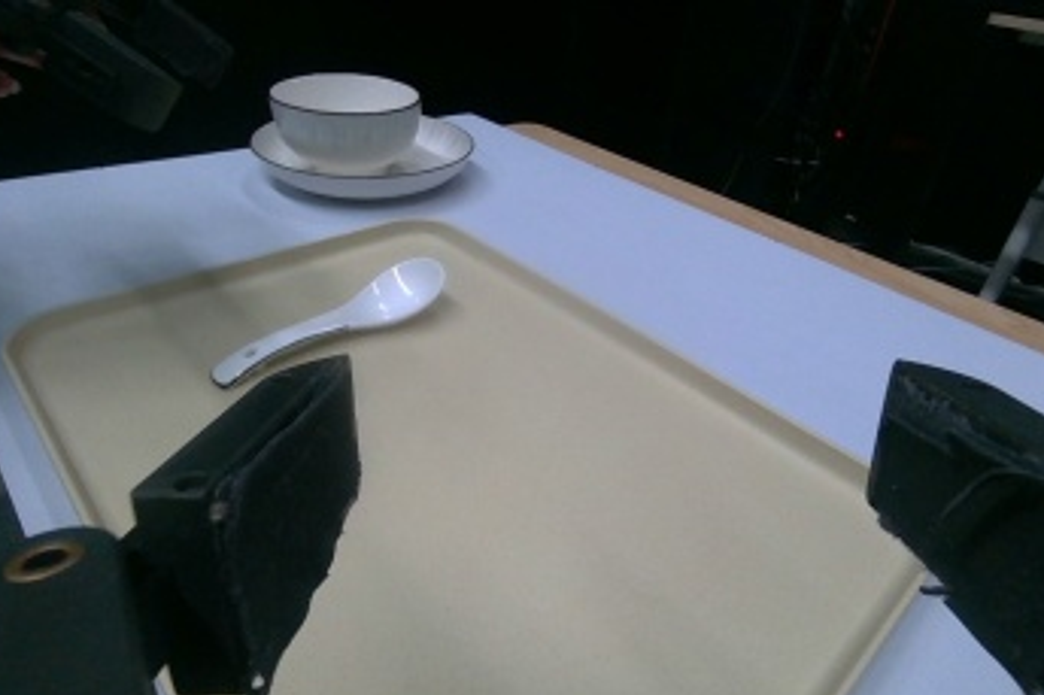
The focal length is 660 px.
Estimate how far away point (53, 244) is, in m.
0.420
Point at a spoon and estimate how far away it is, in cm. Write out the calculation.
Location: (338, 323)
Opposite edges: (224, 388), (443, 269)
Span in the image = sqrt((443 - 224)^2 + (388 - 269)^2) = 249 px
True span: about 13.4 cm
Distance from the camera = focal length * true span / span in the image = 660 * 13.4 / 249 = 35.5 cm
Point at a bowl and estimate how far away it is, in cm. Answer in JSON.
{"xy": [347, 119], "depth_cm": 47.3}
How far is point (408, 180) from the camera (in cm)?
50.4
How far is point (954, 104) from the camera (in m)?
1.644
